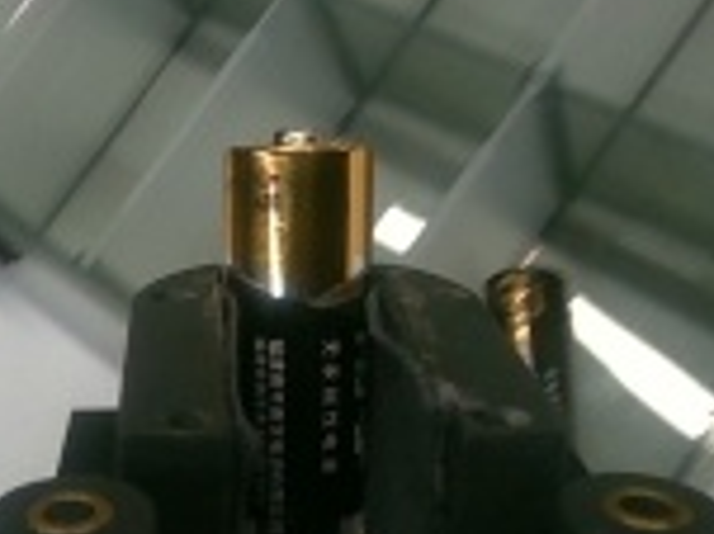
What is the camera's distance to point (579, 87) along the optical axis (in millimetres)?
161

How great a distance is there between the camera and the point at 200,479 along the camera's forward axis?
0.224 feet

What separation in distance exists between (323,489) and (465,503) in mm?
21

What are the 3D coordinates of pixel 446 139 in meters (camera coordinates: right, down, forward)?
(0.017, -0.024, 0.207)

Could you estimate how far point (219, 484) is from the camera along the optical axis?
69 mm

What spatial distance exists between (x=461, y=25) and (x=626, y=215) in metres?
0.056

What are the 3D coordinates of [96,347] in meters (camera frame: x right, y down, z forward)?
(-0.055, 0.017, 0.214)

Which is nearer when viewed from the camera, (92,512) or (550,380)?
(92,512)

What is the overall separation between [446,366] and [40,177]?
162mm

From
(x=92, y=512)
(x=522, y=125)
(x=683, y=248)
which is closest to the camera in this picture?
(x=92, y=512)

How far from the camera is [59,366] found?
0.703 ft

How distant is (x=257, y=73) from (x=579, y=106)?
5.6 cm

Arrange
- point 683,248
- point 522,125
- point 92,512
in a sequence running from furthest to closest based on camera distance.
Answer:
1. point 683,248
2. point 522,125
3. point 92,512

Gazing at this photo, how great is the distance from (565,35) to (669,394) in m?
0.062

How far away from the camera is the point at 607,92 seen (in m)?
0.187

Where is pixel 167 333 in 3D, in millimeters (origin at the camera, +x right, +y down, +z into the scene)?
(-16, 5, 83)

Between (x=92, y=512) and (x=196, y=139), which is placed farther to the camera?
(x=196, y=139)

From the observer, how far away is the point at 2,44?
0.648ft

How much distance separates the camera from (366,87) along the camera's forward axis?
21.2cm

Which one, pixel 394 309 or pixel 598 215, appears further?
pixel 598 215

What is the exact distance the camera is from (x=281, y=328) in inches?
3.40

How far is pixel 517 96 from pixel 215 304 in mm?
98

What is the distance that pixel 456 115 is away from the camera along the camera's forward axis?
0.649 ft
